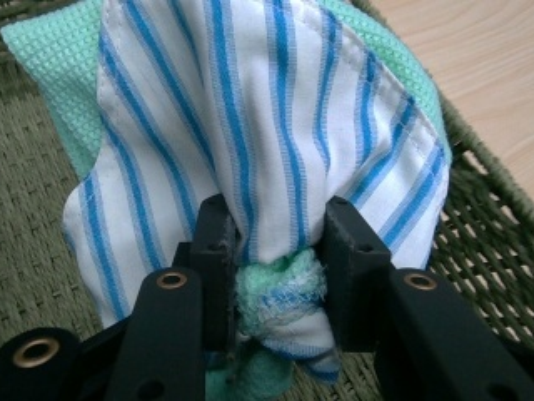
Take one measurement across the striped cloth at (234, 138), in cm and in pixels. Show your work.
True span: about 9.2 cm
Edges: (95, 164), (415, 105)
Apparent span = sqrt((415 - 95)^2 + (164 - 105)^2) = 325 px
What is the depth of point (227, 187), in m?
0.091
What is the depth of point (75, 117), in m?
0.106
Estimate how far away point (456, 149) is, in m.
0.167
